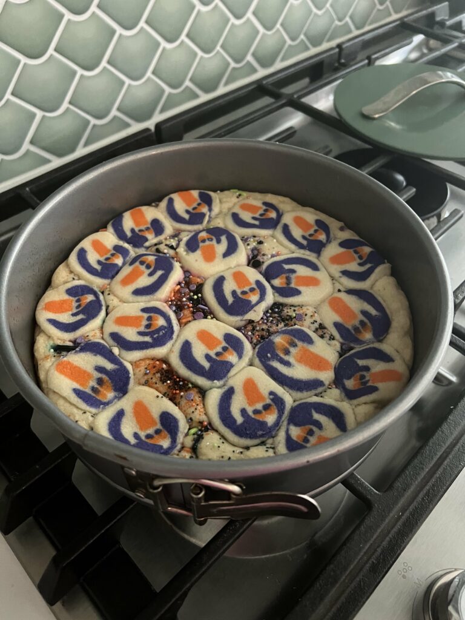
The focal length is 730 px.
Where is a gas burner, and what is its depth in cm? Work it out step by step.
Pixel: (403, 179)
Endpoints: (346, 151), (444, 206)
Apparent span = sqrt((444 - 346)^2 + (206 - 151)^2) = 112 px
Physical span ≈ 10.0 cm
Distance from the camera = focal length * physical span / apparent span = 730 * 10.0 / 112 = 65.2 cm
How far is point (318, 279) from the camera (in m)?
0.545
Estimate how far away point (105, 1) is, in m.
0.559
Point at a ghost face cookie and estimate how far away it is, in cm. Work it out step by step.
Pixel: (143, 421)
Endpoints: (98, 414), (186, 430)
Apparent span = sqrt((186 - 98)^2 + (430 - 414)^2) = 89 px
Physical span ≈ 5.7 cm
Distance from the camera = focal length * physical span / apparent span = 730 * 5.7 / 89 = 46.8 cm
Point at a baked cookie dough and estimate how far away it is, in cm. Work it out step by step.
Pixel: (223, 329)
Endpoints: (37, 332), (409, 326)
Apparent span = sqrt((409 - 37)^2 + (332 - 326)^2) = 372 px
Physical span ≈ 26.3 cm
Distance from the camera = focal length * physical span / apparent span = 730 * 26.3 / 372 = 51.6 cm
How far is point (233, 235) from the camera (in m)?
0.570
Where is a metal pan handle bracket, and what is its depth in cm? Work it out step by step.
Pixel: (222, 507)
Endpoints: (131, 488), (318, 512)
Apparent span = sqrt((318 - 131)^2 + (512 - 488)^2) = 189 px
Physical span ≈ 10.1 cm
Distance from the camera = focal length * physical span / apparent span = 730 * 10.1 / 189 = 39.0 cm
